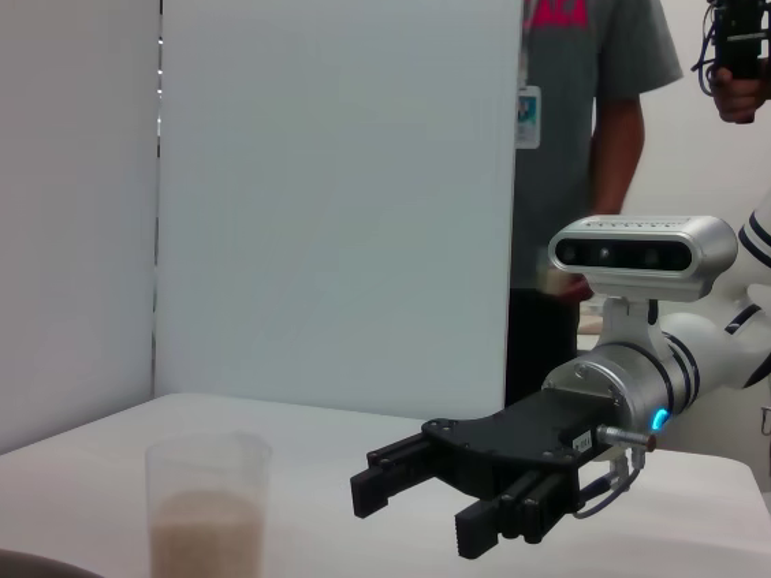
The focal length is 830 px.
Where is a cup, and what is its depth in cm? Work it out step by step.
Position in the image: (209, 503)
Endpoints: (148, 504), (265, 504)
Apparent size = 265 - 148 = 117 px
Real size ≈ 6.1 cm
Distance = focal length × real size / apparent size = 830 × 6.1 / 117 = 43.3 cm
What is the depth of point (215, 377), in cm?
91.6
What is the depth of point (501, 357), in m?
0.824
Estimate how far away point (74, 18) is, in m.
0.771
